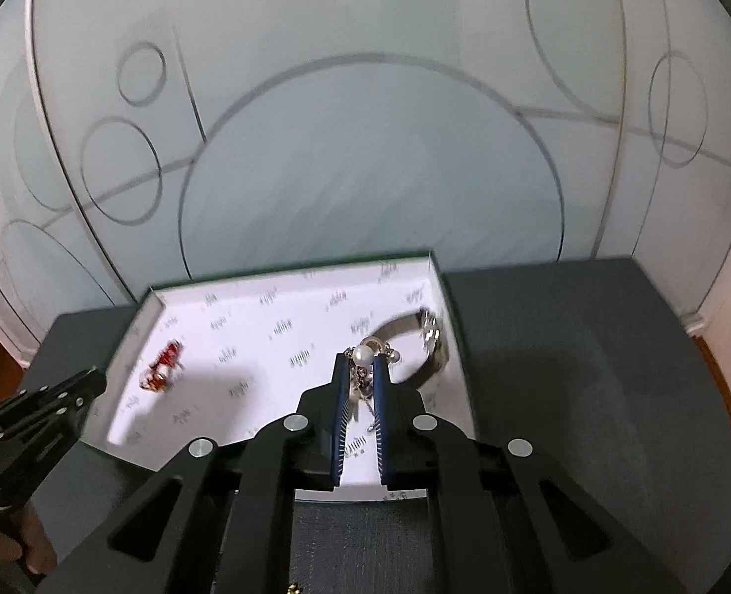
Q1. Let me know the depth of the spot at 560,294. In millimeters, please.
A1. about 258 mm

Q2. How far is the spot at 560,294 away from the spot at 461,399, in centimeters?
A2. about 16.3 cm

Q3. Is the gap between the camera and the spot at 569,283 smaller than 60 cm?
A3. yes

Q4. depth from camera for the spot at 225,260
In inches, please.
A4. about 14.1 in

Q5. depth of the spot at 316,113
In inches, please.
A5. about 9.6 in

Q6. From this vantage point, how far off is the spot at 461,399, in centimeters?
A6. about 18.6 cm

